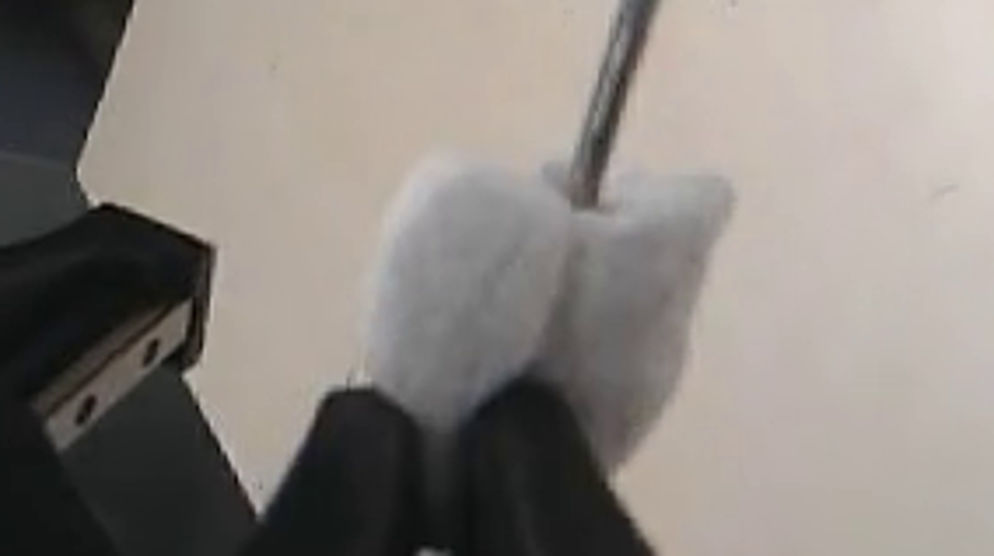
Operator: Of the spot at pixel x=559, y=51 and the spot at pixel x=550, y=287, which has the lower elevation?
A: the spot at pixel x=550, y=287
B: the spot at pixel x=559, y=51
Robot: B
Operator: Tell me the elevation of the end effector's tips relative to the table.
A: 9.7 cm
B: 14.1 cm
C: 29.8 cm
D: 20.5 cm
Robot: D
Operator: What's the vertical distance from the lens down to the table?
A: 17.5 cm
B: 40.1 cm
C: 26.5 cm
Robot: C
